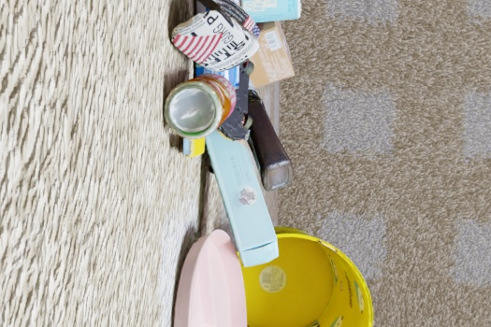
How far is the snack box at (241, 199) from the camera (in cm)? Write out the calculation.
Edges: (218, 131), (258, 265)
Actual size ≈ 18.0 cm
Apparent size = √((258 − 218)² + (265 − 131)²) = 140 px
Focal length ≈ 860 px
Depth = focal length × actual size / apparent size = 860 × 18.0 / 140 = 110.6 cm
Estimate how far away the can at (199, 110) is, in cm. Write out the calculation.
Edges: (164, 105), (235, 105)
Actual size ≈ 7.4 cm
Apparent size = 235 − 164 = 71 px
Depth = focal length × actual size / apparent size = 860 × 7.4 / 71 = 89.6 cm
